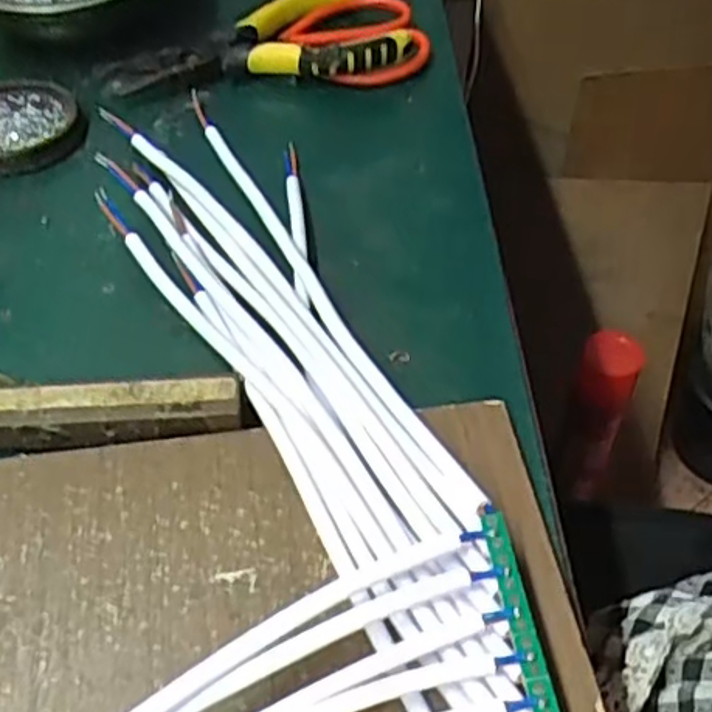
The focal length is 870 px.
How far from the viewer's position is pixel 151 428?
1.015 ft

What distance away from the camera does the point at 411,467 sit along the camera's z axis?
0.945ft

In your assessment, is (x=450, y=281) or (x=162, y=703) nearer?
(x=162, y=703)

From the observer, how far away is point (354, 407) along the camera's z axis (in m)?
0.305

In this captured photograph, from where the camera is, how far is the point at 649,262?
0.981 metres

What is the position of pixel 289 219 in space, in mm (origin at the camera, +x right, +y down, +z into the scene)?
(-29, -59, 383)

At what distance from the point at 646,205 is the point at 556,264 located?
0.360 feet

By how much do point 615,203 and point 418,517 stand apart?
0.754 metres

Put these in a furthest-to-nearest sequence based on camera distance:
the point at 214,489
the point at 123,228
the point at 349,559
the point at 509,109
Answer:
the point at 509,109, the point at 123,228, the point at 214,489, the point at 349,559

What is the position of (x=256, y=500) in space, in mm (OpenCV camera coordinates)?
(-34, 49, 293)

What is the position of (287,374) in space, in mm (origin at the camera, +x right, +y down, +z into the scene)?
(-25, 7, 315)

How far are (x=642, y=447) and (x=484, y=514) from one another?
0.886 metres

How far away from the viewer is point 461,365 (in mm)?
343

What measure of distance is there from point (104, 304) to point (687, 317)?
2.663 ft

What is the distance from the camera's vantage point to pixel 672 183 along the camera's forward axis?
93.9cm

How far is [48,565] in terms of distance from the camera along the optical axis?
0.276 metres

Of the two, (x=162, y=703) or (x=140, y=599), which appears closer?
(x=162, y=703)

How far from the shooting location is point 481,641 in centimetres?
24.8

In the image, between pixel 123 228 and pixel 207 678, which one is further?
pixel 123 228

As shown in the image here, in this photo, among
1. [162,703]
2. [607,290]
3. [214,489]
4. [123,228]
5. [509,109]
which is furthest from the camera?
[607,290]

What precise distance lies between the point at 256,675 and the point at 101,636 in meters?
0.054

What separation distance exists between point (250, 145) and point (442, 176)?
0.307 feet

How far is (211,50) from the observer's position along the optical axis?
0.467m
